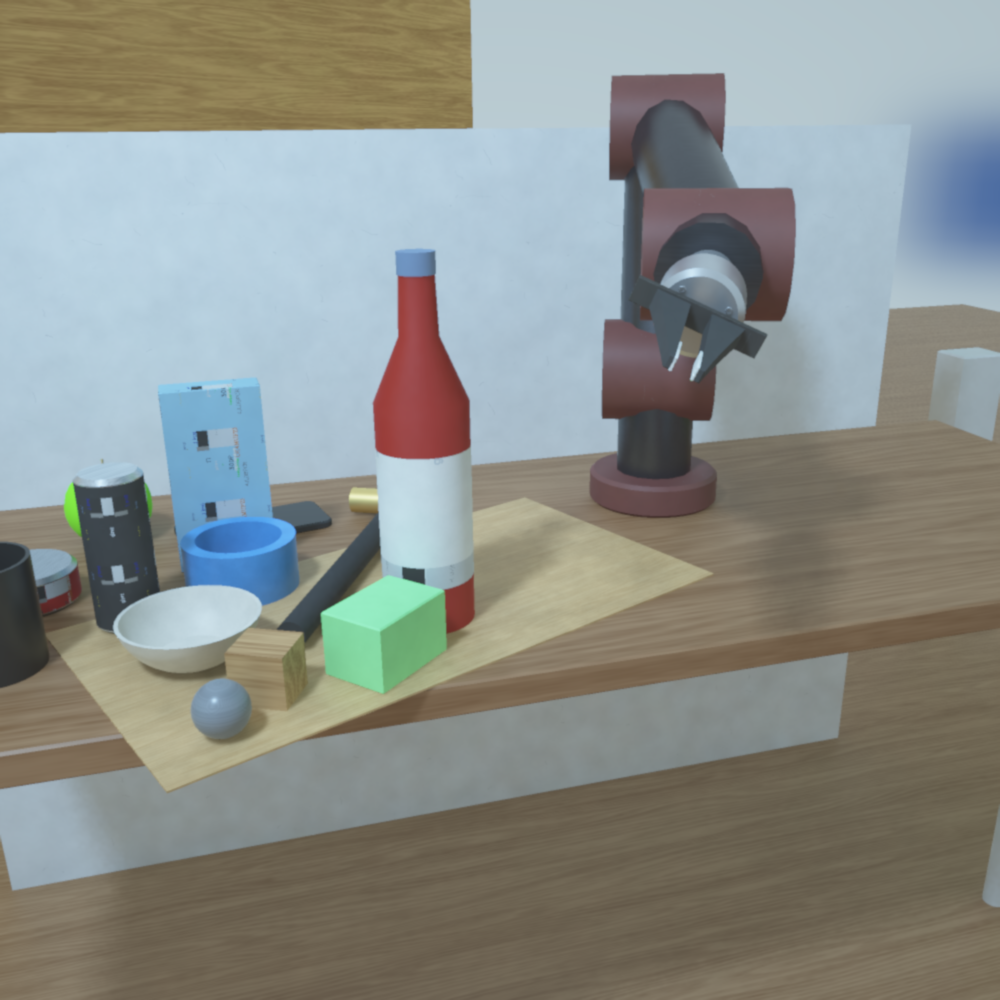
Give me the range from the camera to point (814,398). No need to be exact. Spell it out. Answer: One hundred fifty-one centimetres
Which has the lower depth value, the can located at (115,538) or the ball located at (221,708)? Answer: The ball
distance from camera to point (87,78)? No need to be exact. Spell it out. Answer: Three hundred eighty-one centimetres
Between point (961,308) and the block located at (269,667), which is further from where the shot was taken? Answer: Point (961,308)
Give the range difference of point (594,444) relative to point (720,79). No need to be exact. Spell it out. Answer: Forty-three centimetres
